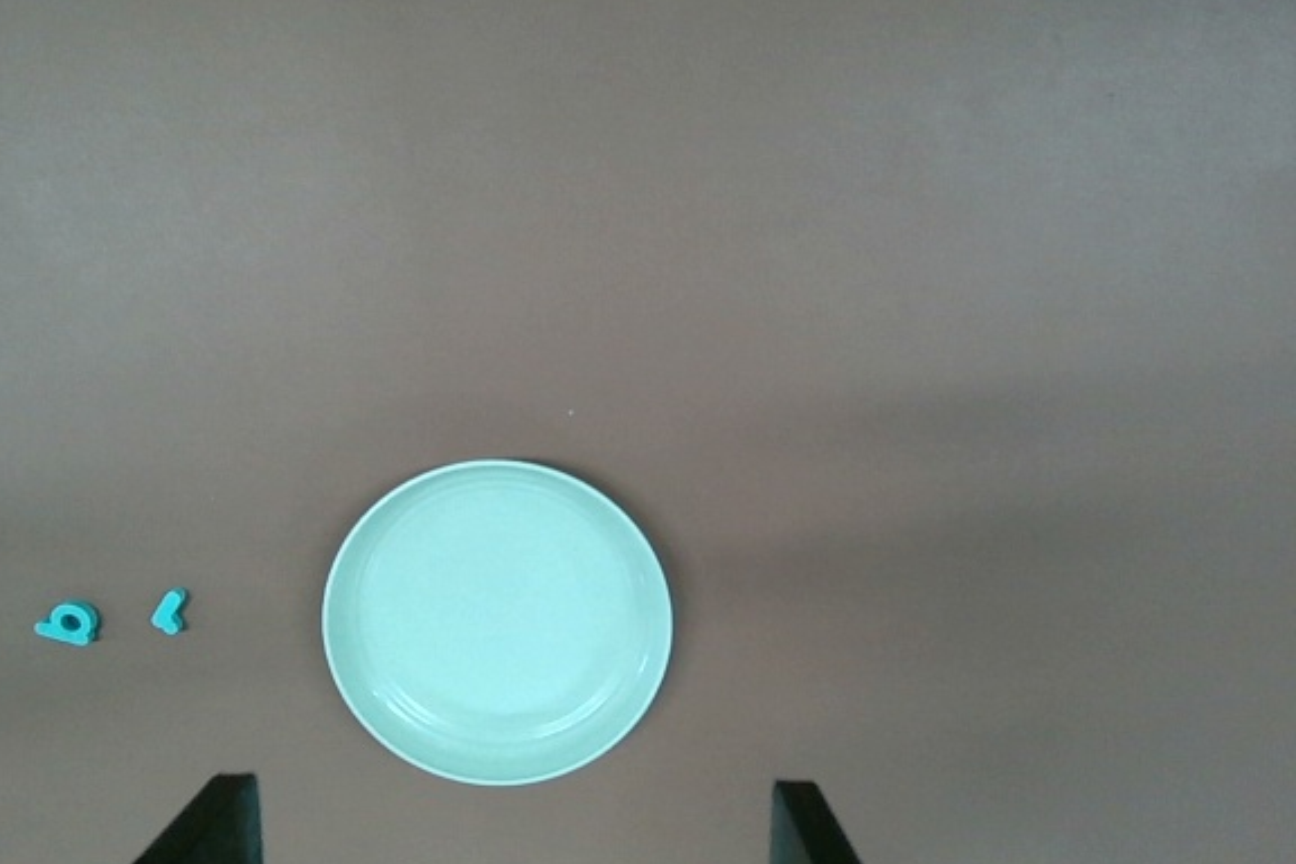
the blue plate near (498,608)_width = 19.8 cm.
